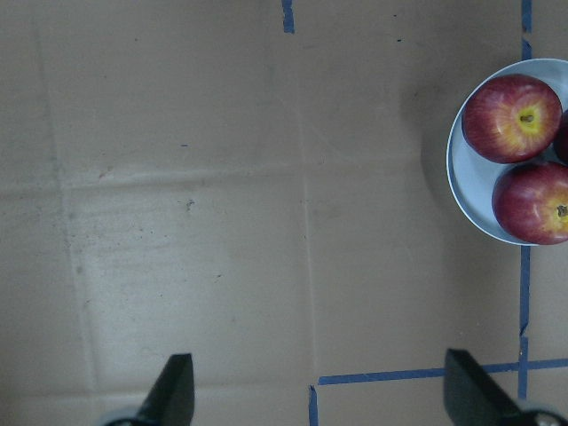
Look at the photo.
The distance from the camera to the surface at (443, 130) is 42.1cm.
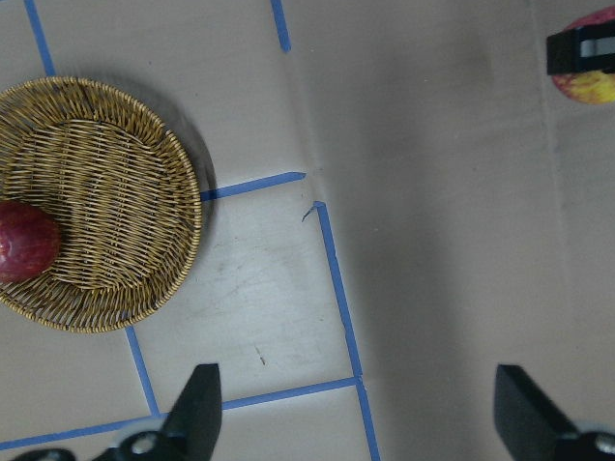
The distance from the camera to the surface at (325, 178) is 46.0cm.
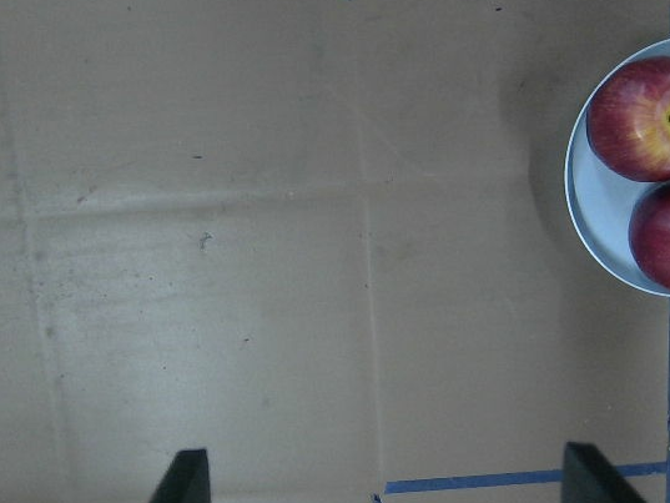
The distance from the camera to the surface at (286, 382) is 44.7cm.
